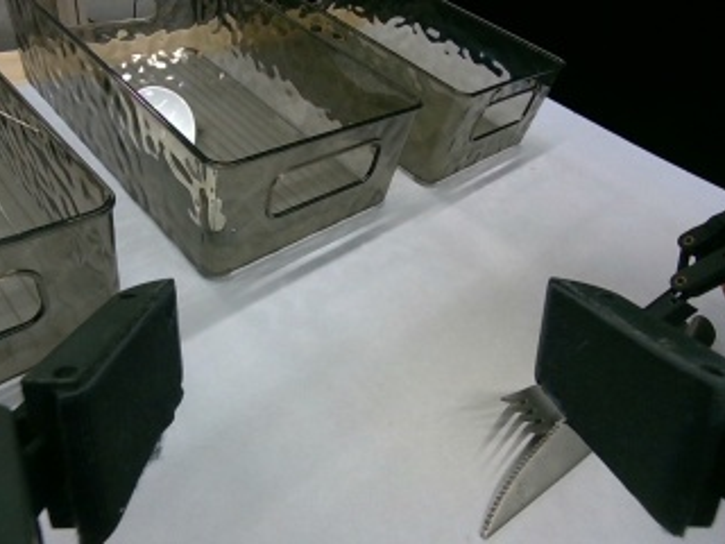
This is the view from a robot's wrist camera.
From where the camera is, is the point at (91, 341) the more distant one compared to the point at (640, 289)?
No
